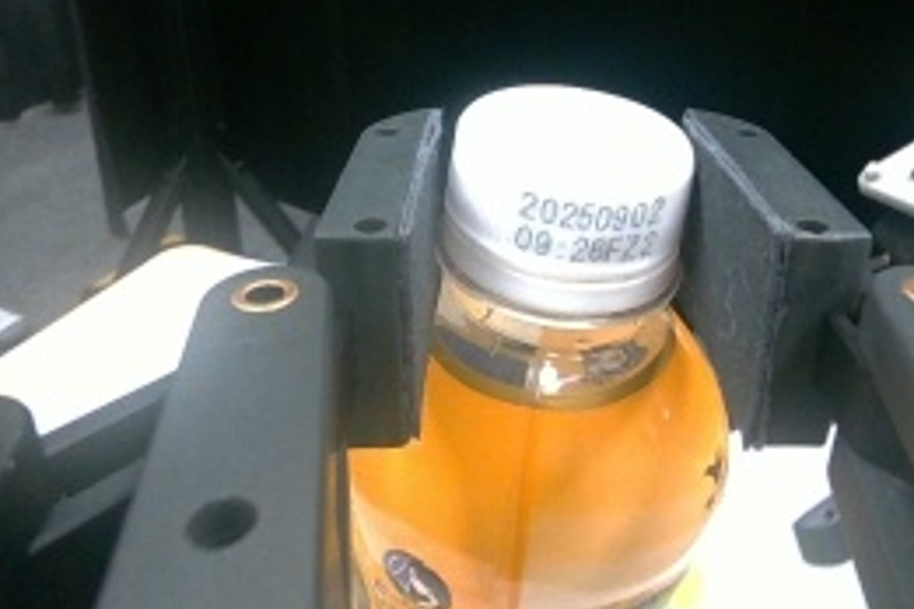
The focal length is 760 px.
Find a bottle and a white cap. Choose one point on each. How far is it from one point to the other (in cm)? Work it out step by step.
Bottle: pixel (534, 512), depth ≈ 9.6 cm
White cap: pixel (569, 162), depth ≈ 9.3 cm
Gap in the image plane ≈ 4.4 cm
Depth gap = 9.6 - 9.3 = 0.3 cm
Straight-line distance = sqrt(gap in the image plane^2 + depth gap^2) = sqrt(4.4^2 + 0.3^2) = 4.4 cm
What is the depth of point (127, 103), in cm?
138.9
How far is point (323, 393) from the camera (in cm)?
6.2
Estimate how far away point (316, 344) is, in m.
0.07
